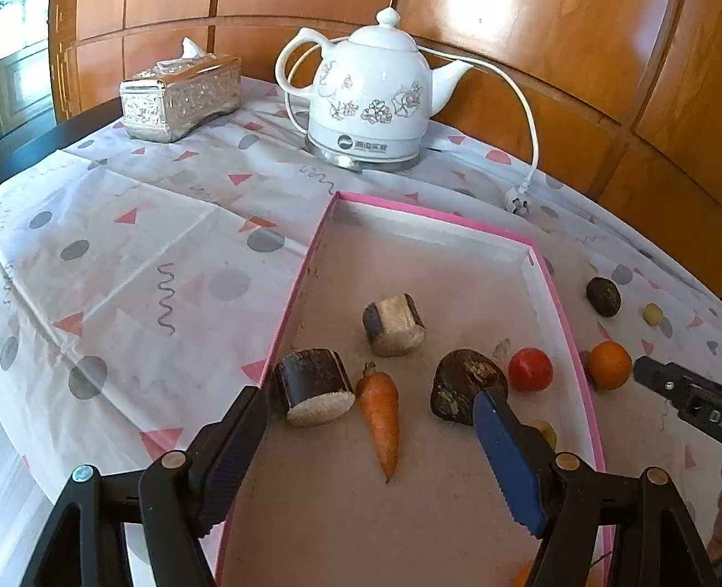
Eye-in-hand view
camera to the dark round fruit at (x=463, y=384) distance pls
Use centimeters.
17.0 centimeters
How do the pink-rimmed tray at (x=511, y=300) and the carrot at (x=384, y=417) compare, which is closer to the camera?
the carrot
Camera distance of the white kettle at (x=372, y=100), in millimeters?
319 millimeters
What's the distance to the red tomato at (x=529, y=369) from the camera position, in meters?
0.187 meters
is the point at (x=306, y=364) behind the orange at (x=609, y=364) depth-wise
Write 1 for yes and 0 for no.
0
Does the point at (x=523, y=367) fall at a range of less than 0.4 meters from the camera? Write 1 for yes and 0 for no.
1
